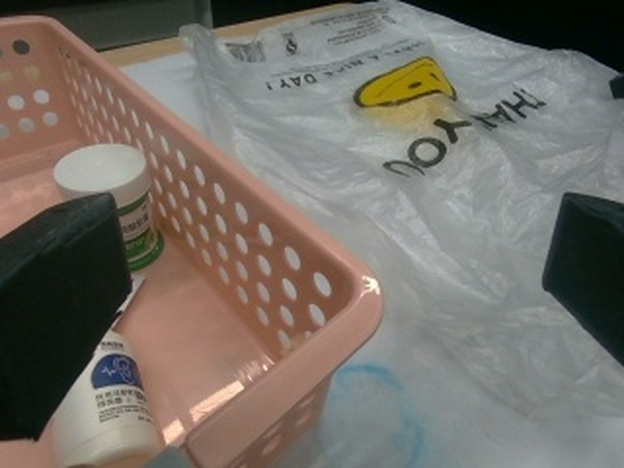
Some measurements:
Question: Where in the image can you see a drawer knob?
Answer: No drawer knob in view.

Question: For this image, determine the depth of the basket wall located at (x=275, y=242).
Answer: Roughly 15 centimeters.

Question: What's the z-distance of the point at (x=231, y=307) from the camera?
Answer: Roughly 21 centimeters.

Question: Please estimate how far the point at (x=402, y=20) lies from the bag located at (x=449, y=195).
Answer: Roughly 35 centimeters.

